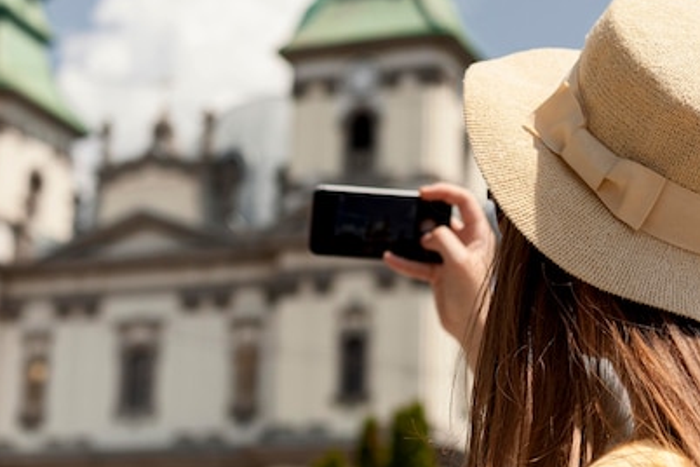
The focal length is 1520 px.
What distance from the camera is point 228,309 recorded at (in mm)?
33493

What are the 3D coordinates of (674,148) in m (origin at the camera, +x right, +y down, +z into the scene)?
(0.36, -0.09, 1.69)

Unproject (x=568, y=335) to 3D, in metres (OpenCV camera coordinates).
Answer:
(0.25, 0.11, 1.70)

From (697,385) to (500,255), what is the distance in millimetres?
329

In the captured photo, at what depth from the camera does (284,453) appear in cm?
3103

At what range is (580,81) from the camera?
1.79 meters

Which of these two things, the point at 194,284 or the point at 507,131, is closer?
the point at 507,131

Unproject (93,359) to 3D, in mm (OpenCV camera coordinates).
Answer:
(-5780, 2841, 34289)

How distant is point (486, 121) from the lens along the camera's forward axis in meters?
1.90

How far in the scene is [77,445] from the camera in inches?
1329

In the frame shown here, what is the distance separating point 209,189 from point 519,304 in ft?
111

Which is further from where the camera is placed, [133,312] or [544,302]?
[133,312]

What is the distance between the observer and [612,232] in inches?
68.0

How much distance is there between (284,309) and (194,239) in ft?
11.0

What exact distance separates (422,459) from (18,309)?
1787cm

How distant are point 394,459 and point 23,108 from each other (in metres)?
19.9

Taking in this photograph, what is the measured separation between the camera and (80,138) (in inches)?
1538

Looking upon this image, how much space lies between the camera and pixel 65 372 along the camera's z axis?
3440cm

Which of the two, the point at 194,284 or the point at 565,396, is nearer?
the point at 565,396

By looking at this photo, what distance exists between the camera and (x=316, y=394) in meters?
31.1

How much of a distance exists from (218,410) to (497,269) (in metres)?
31.4
